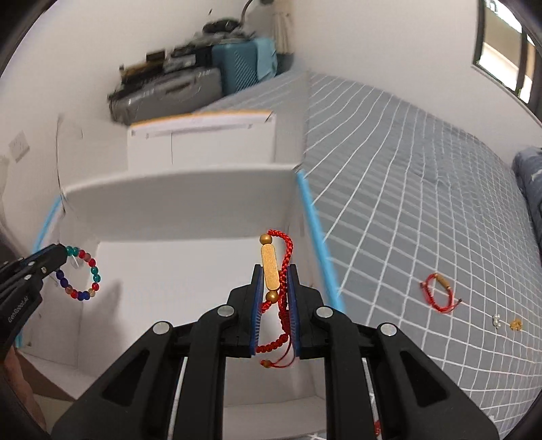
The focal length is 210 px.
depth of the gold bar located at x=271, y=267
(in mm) 120
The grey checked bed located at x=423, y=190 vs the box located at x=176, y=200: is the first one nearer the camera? No.
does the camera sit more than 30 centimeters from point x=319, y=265 No.
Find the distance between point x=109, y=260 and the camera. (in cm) 24.7
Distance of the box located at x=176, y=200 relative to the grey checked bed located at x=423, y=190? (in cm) 52.7
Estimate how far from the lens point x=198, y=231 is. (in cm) 27.4
